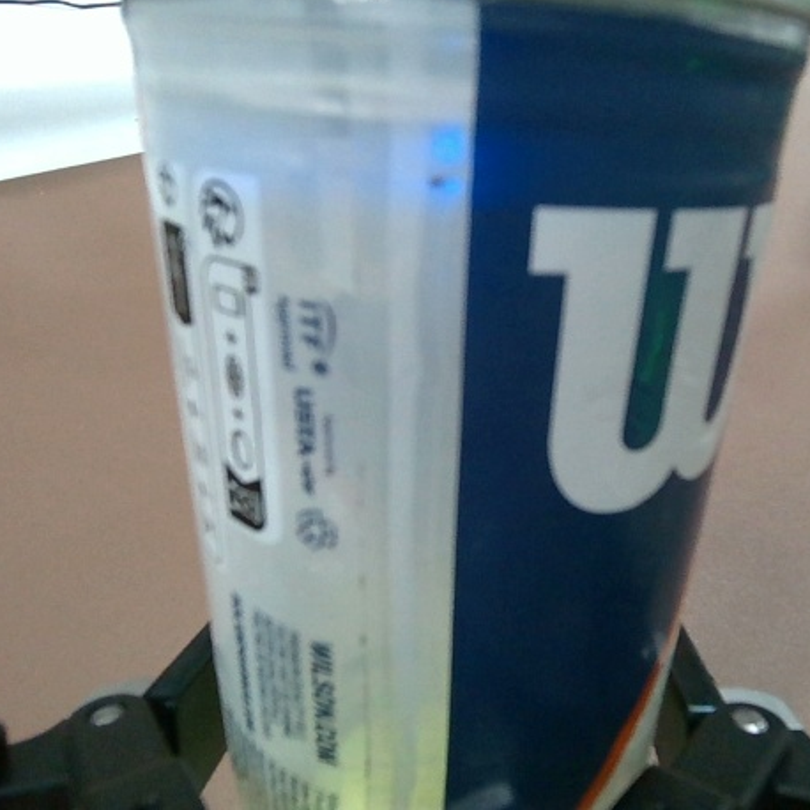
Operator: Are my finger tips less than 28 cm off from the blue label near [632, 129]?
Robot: yes
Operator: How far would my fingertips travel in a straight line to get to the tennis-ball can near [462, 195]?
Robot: approximately 5.1 in
